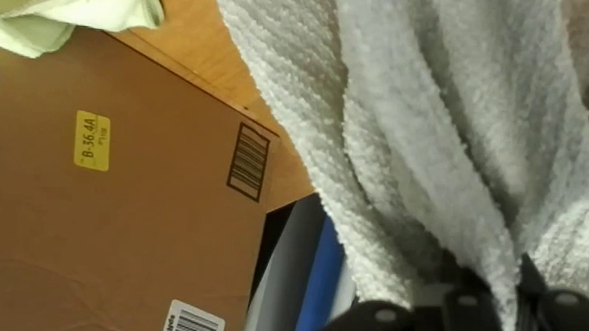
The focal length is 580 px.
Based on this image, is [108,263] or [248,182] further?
[248,182]

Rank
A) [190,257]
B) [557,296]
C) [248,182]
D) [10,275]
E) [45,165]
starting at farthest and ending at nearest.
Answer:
[248,182], [190,257], [45,165], [10,275], [557,296]

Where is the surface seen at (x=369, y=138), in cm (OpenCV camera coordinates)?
(2.0, -0.7, 15.1)

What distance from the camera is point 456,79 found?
0.14m

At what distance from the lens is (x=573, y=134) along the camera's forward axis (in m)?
0.13

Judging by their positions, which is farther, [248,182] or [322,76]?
[248,182]

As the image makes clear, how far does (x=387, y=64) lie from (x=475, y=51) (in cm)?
2.2

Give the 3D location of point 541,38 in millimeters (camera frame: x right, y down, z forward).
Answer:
(59, -31, 134)

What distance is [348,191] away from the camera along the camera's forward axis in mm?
158

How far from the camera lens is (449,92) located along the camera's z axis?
14.3 cm

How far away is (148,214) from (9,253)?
0.360 ft

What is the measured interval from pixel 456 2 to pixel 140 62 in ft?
1.50

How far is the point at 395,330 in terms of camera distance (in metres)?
0.12

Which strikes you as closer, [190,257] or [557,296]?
[557,296]

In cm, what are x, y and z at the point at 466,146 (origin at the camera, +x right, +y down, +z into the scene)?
(4.3, -0.5, 14.2)

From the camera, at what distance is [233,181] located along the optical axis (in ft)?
1.89

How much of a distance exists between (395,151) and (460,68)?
0.03 m

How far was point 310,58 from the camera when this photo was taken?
0.16 m

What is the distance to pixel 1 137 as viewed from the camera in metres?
0.45

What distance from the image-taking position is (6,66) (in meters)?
0.47

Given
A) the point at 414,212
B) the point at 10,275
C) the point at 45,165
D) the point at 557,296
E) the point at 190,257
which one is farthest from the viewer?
the point at 190,257

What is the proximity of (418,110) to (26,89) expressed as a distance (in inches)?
16.04

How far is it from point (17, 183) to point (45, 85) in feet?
0.28
